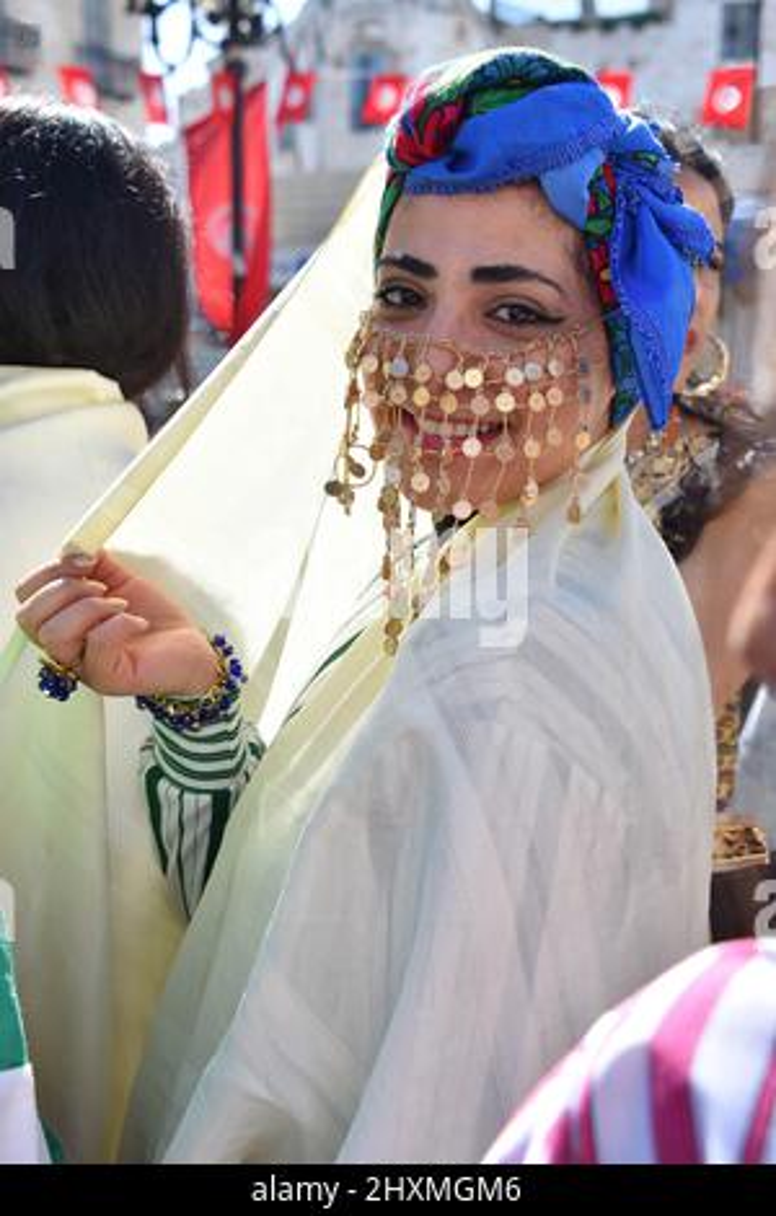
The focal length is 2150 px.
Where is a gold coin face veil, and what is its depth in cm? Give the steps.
Pixel: (456, 433)
Opposite edges: (345, 508), (591, 327)
Size in the image = √((591 - 345)² + (508 - 327)²) = 305 px
Physical size ≈ 23.7 cm
Depth = focal length × physical size / size in the image = 2150 × 23.7 / 305 = 167.1 cm
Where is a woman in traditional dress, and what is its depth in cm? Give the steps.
Pixel: (461, 686)
Opposite edges: (329, 1160), (585, 73)
Size in the image = √((585 - 329)² + (1160 - 73)²) = 1117 px
Physical size ≈ 83.3 cm
Depth = focal length × physical size / size in the image = 2150 × 83.3 / 1117 = 160.3 cm
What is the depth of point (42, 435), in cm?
190.0
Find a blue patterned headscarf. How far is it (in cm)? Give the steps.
Pixel: (578, 184)
Opposite edges: (443, 65), (689, 322)
Size in the image = √((689 - 443)² + (322 - 65)²) = 356 px
Physical size ≈ 27.4 cm
Depth = focal length × physical size / size in the image = 2150 × 27.4 / 356 = 165.5 cm
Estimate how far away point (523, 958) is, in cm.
150.1
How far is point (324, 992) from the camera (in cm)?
153.7
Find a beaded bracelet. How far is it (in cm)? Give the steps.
Pixel: (205, 702)
Opposite edges: (164, 723), (241, 666)
Size in the image = √((241 - 164)² + (723 - 666)²) = 96 px
Physical size ≈ 7.8 cm
Depth = focal length × physical size / size in the image = 2150 × 7.8 / 96 = 174.7 cm
